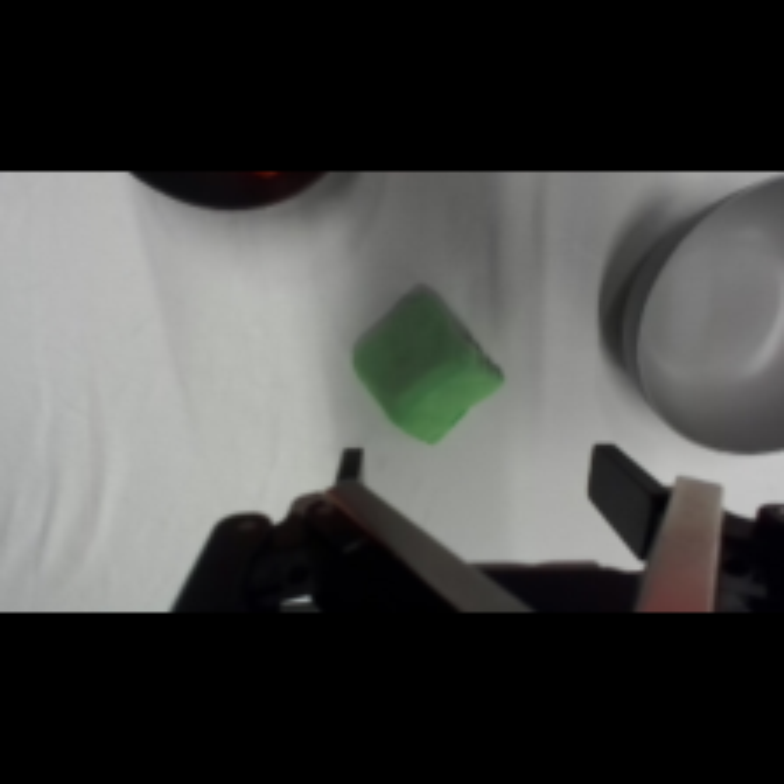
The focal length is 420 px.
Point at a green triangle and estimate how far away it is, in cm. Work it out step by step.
Position in the image: (425, 365)
Endpoints: (382, 319), (465, 414)
Apparent size = sqrt((465 - 382)^2 + (414 - 319)^2) = 126 px
Real size ≈ 9.5 cm
Depth = focal length * real size / apparent size = 420 * 9.5 / 126 = 31.7 cm
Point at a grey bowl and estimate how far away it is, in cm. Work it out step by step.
Position in the image: (708, 316)
Endpoints: (703, 215), (703, 442)
Apparent size = 442 - 215 = 227 px
Real size ≈ 15.8 cm
Depth = focal length * real size / apparent size = 420 * 15.8 / 227 = 29.2 cm
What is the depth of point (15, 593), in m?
0.395
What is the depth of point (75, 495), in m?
0.365
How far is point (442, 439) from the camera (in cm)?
35.0
